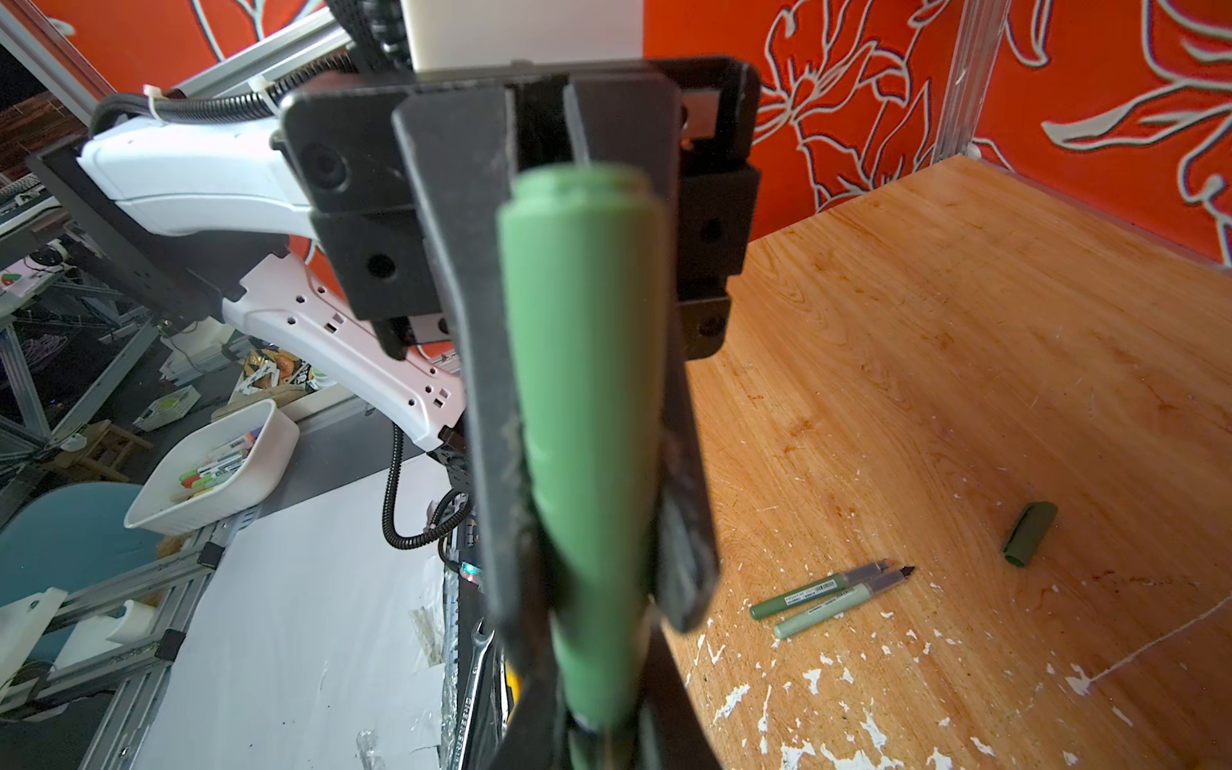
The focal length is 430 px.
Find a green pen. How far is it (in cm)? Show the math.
Location: (831, 584)
Edges: (750, 614), (888, 563)
Apparent span = sqrt((888 - 750)^2 + (614 - 563)^2) = 147 px
True span: about 12.0 cm
Depth = focal length * true span / apparent span = 430 * 12.0 / 147 = 35.1 cm
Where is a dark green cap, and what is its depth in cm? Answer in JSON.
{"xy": [1037, 517], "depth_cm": 34.3}
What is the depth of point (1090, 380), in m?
0.402
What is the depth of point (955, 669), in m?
0.309
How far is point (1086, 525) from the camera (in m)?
0.336
